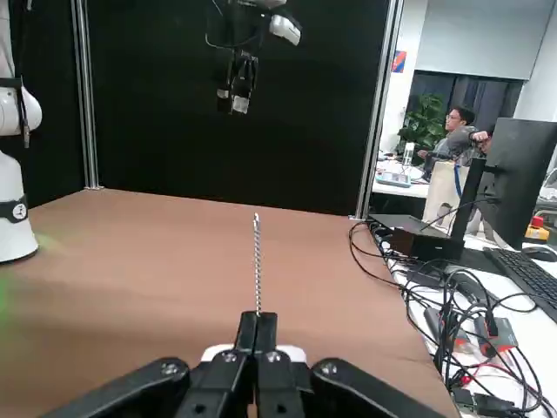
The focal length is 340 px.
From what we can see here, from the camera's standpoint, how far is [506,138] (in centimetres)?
103.2

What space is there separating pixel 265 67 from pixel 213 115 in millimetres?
279

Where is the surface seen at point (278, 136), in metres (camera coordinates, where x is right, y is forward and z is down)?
(-0.003, 1.365, -0.300)

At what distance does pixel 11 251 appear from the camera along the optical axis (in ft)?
2.638

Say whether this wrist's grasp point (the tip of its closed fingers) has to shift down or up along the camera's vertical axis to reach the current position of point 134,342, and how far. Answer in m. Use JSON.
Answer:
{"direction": "down", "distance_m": 0.179}

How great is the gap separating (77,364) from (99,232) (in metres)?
0.582

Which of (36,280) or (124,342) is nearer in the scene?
(124,342)

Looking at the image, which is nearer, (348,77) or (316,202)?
(348,77)

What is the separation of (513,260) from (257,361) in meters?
1.238

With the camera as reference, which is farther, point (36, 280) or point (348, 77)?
point (348, 77)

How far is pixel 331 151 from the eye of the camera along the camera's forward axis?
136.4cm

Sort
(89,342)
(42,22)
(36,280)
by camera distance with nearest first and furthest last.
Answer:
(89,342) → (36,280) → (42,22)

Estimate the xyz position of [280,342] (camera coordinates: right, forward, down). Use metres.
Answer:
(0.002, 0.633, 0.249)

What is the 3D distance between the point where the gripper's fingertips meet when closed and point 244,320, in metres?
0.017

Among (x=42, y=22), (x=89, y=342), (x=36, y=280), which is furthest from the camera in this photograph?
(x=42, y=22)

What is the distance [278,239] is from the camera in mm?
1115

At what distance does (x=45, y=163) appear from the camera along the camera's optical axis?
1.213 metres

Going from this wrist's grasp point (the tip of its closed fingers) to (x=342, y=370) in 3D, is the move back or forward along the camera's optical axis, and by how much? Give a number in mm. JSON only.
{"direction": "back", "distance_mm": 55}

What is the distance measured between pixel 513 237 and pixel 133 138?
1392 mm

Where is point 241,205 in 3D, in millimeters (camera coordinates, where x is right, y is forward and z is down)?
(-164, 1454, -23)

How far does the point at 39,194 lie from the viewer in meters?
1.204

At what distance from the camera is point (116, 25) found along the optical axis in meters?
1.283

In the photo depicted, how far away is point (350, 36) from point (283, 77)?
0.284 m

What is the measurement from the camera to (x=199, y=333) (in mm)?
632

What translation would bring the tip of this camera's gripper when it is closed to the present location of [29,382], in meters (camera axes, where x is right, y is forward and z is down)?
(-0.359, 0.337, 0.199)

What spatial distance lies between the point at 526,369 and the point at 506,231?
410mm

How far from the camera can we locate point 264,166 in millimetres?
1408
